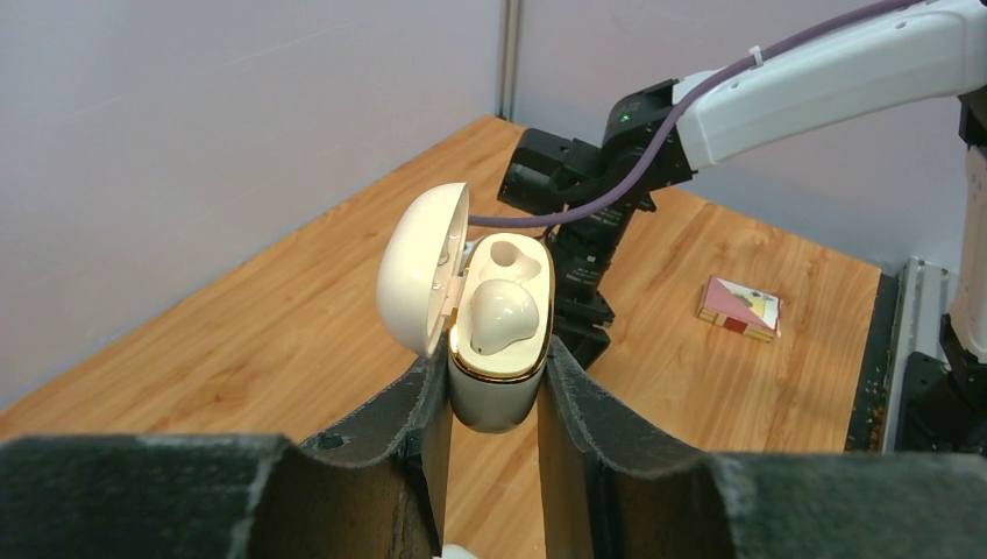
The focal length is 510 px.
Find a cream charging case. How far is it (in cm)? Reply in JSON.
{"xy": [481, 299], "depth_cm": 11.0}
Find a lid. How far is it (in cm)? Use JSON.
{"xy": [423, 253], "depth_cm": 10.3}
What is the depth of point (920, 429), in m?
0.529
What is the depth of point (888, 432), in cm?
53.1
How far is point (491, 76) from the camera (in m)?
0.938
